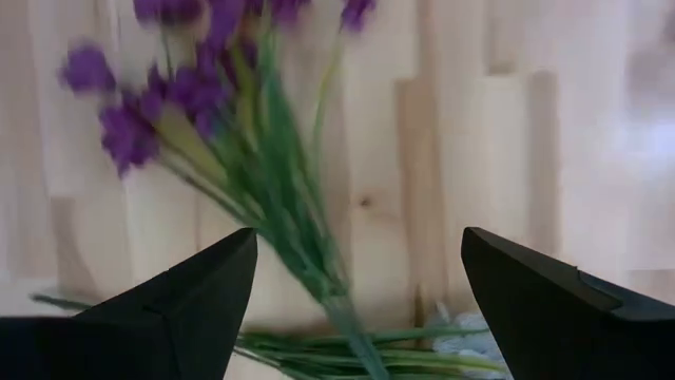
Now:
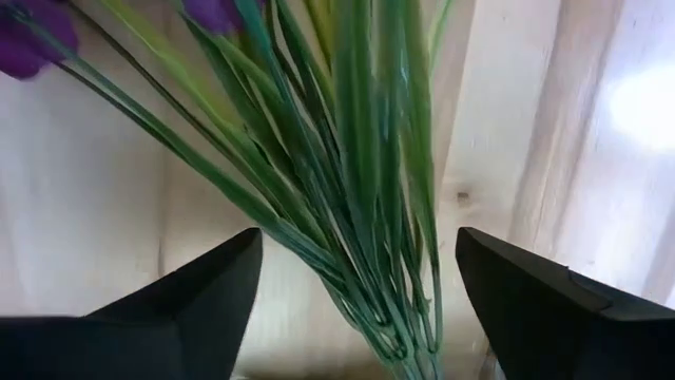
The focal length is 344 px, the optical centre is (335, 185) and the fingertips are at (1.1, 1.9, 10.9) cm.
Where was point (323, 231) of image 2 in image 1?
[273, 226]
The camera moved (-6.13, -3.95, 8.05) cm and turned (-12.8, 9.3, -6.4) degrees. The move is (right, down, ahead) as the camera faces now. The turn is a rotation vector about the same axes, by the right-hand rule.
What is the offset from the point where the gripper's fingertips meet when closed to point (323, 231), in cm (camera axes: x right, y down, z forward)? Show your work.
Same point in image 1: (273, 226)
Lens distortion: small
With the camera's turn undone = (273, 226) rotated by (12.8, -9.3, 6.4) degrees = (213, 138)
Disparity in x = 213 - 323 = -110 px
Pixels from centre = 213 - 335 = -122 px
Depth = (focal length × move right - pixels from centre × move ahead) / disparity = (344 × (-6.13) - (-122) × 8.05) / (-110) = (-2108.72 - (-982.1)) / (-110) = -1126.62 / (-110) = 10.2 cm
Right of the camera = (x - centre x) × depth / focal length = (323 - 335) × 10.2 / 344 = -0.4 cm
Down from the camera = (y - centre y) × depth / focal length = (231 - 185) × 10.2 / 344 = 1.4 cm
From the fingertips = (right, down, depth) - fingertips = (-0.4, 1.4, 10.2) - (1.1, 1.9, 10.9) = (-1.5, -0.5, -0.7) cm
Is that point where the fingertips would close? yes
